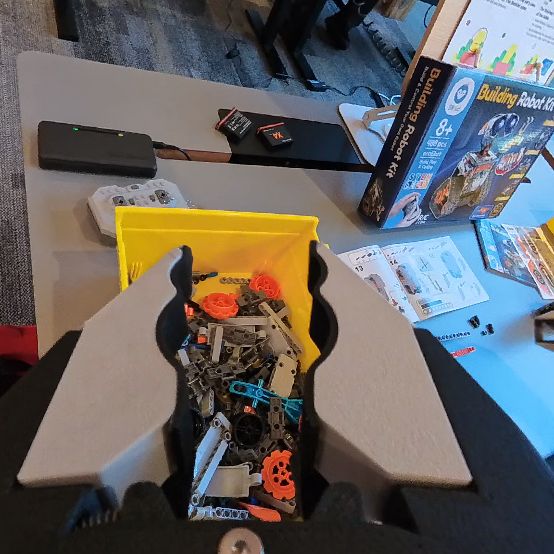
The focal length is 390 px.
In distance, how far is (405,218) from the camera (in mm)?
613

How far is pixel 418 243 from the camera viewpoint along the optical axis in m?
0.659

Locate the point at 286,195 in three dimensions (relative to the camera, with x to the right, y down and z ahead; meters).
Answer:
(0.012, -0.120, 0.579)

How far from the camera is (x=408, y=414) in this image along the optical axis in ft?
0.241

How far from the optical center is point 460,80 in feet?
1.615

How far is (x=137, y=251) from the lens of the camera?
378 mm

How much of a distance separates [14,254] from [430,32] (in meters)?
1.104

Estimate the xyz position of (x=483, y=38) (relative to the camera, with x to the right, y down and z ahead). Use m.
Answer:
(0.288, -0.335, 0.571)

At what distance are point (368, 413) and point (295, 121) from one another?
68.0cm

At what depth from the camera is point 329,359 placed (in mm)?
85

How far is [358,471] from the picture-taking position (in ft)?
0.215

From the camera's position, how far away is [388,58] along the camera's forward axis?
2806 millimetres

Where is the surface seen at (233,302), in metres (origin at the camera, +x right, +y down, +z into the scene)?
(-0.049, 0.028, 0.423)

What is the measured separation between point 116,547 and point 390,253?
0.594 m

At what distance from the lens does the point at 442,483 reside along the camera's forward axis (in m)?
0.063
